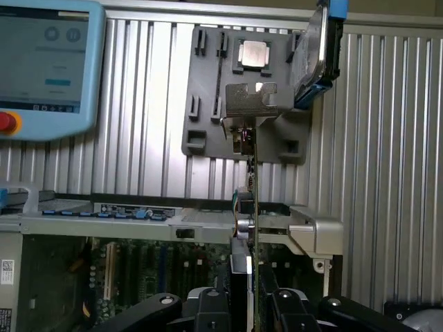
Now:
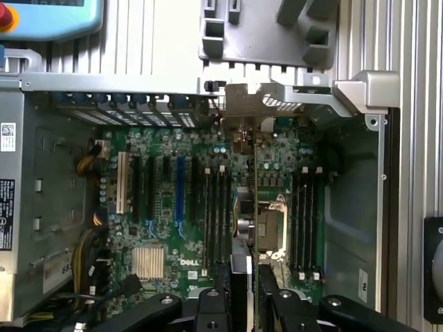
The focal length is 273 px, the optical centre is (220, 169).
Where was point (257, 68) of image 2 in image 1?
[236, 163]
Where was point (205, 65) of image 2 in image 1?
[188, 158]
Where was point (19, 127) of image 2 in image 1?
[17, 263]
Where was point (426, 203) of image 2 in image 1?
[386, 290]
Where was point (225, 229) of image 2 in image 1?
hidden
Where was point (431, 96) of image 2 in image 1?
[393, 192]
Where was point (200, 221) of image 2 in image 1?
hidden
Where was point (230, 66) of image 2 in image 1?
[212, 160]
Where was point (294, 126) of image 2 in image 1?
hidden
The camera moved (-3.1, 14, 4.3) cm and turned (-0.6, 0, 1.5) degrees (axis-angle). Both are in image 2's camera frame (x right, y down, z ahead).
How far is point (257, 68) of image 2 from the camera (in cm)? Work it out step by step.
Match in image 1: (236, 163)
Lens distortion: small
Without the rotation = (236, 163) rotated by (0.6, 0, -1.5) degrees = (236, 160)
Shift in y = 160 − 68 = 92 px
Pixels from centre = 160 − 169 = -9 px
Depth = (focal length × move down − pixels from centre × move ahead) ÷ shift = (273 × 14 − (-9) × 4.3) ÷ 92 = (3822 − (-38.7)) ÷ 92 = 3860.7 ÷ 92 = 42.0 cm
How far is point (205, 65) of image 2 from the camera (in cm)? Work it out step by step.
Match in image 1: (188, 158)
Lens distortion: small
Without the rotation = (188, 158) rotated by (0.6, 0, -1.5) degrees = (188, 156)
Shift in y = 156 − 65 = 91 px
Pixels from centre = 156 − 169 = -13 px
Depth = (focal length × move down − pixels from centre × move ahead) ÷ shift = (273 × 14 − (-13) × 4.3) ÷ 91 = (3822 − (-55.9)) ÷ 91 = 3877.9 ÷ 91 = 42.6 cm
